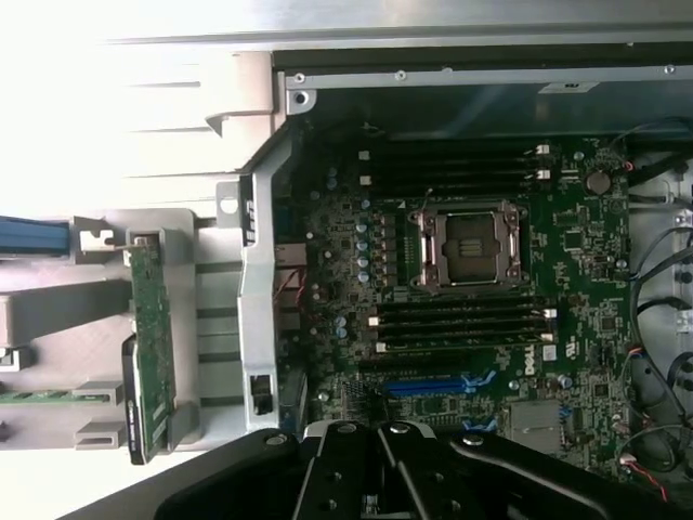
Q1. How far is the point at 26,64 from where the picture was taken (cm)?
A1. Approximately 36.5cm.

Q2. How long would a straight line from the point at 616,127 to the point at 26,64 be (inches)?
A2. My estimate is 19.7in.

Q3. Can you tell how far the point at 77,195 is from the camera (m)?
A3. Around 0.369m.

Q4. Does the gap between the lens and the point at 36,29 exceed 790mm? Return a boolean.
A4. false

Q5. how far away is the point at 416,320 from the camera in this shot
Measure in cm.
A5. Estimated at 36.0cm.

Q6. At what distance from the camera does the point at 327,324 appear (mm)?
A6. Approximately 360mm.

